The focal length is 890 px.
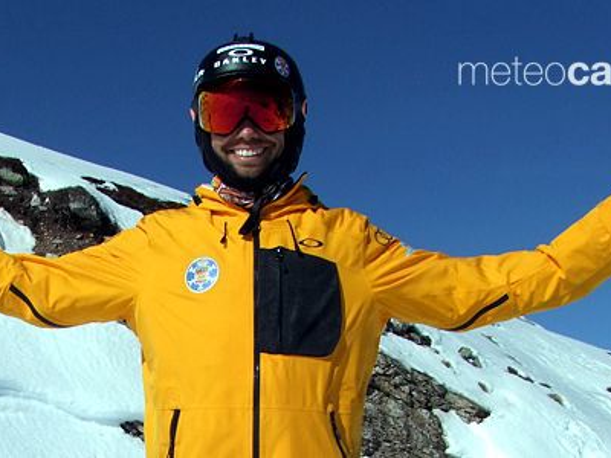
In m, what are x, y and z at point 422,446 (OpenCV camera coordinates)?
(2.60, 4.86, 19.99)

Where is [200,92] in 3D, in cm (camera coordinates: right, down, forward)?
(-44, -58, 374)

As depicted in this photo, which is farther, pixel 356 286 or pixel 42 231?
pixel 42 231

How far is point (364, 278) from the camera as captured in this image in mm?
3443

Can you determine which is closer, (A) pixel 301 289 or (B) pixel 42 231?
(A) pixel 301 289

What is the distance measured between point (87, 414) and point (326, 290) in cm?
1161

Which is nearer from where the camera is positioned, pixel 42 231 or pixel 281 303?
pixel 281 303

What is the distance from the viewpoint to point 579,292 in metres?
3.36

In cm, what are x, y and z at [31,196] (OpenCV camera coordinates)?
(-687, -82, 2204)

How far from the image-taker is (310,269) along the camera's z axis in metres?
3.33

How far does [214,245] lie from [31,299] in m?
0.74

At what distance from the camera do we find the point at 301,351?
10.6ft

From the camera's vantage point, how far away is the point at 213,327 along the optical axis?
10.6ft

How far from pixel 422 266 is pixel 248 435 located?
96 centimetres

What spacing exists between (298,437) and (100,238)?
62.5 ft

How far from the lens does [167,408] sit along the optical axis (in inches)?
128

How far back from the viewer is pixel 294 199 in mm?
3589

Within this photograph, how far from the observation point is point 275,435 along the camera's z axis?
313 centimetres

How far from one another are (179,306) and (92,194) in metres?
20.6

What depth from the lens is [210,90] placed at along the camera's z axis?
371 centimetres

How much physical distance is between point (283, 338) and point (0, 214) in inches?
755
